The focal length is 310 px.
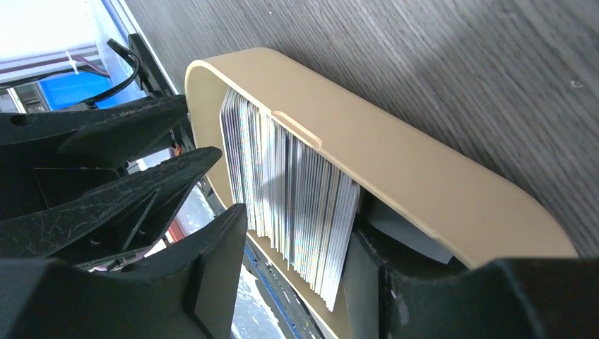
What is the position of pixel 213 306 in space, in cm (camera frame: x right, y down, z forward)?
(-2.4, 3.9, 8.8)

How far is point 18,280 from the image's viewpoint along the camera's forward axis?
3.3 cm

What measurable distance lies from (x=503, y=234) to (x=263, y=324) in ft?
1.447

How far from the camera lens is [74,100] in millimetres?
562

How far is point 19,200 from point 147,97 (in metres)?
0.215

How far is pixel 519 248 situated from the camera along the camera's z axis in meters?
0.070

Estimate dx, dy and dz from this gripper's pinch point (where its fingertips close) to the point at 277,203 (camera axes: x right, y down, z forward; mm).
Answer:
(-6, -3, 1)

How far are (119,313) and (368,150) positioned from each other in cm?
7.4

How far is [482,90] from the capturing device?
0.299 feet

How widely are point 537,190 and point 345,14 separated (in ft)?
0.294

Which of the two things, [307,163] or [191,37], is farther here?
[191,37]

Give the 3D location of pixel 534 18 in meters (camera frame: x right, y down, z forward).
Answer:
(0.059, -0.038, 0.075)

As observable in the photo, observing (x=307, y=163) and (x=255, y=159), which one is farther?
(x=255, y=159)

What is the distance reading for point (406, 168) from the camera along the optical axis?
3.46 inches

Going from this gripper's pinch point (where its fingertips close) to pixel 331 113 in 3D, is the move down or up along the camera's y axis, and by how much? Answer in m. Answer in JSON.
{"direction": "up", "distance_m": 0.039}

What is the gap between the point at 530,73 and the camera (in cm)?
8.0

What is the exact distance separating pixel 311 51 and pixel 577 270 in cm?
12.9

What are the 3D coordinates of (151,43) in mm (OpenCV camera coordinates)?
(-154, -138, 323)

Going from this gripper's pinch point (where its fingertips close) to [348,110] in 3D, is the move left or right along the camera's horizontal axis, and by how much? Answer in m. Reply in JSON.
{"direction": "right", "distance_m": 0.022}

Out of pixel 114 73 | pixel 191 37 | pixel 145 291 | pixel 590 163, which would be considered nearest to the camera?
pixel 145 291

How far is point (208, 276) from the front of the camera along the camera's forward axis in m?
0.082

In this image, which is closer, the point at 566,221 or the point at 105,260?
the point at 566,221

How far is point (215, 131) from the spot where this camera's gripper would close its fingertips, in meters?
0.076

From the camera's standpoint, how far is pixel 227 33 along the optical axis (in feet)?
0.635

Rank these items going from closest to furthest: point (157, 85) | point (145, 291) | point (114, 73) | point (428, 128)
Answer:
point (145, 291) < point (428, 128) < point (157, 85) < point (114, 73)

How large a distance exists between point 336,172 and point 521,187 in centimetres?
5.8

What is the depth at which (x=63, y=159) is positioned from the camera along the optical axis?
0.166 meters
